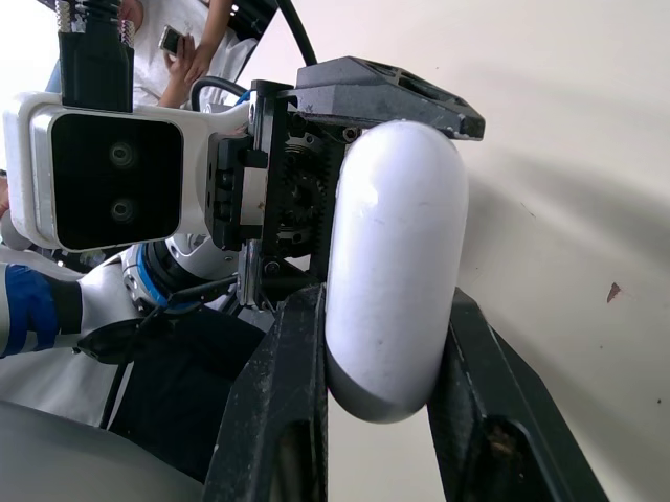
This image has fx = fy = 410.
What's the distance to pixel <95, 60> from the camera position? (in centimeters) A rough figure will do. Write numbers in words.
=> Twelve centimetres
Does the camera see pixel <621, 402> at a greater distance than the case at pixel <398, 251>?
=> Yes
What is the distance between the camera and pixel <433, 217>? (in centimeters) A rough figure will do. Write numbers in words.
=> Six centimetres
